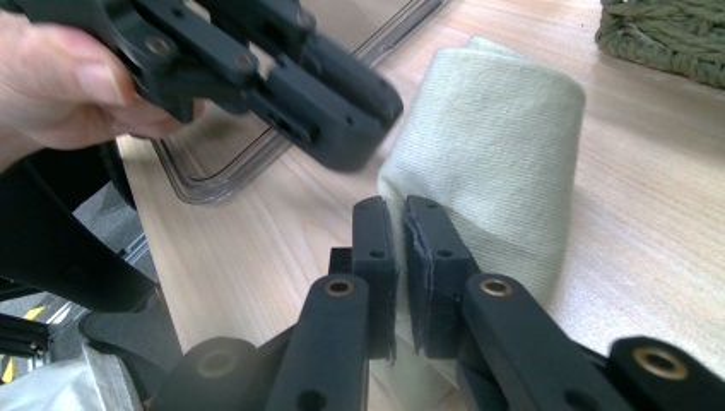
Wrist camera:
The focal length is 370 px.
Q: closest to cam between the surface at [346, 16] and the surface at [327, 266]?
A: surface at [327, 266]
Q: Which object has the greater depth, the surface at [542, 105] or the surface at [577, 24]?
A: surface at [577, 24]
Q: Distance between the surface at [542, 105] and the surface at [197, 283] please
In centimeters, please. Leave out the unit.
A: 15
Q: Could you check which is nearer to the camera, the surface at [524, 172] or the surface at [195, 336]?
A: surface at [524, 172]
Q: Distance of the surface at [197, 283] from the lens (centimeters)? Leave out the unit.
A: 17
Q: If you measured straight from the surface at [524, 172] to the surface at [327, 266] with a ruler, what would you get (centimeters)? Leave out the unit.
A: 9
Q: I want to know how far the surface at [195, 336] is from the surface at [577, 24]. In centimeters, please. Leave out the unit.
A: 20
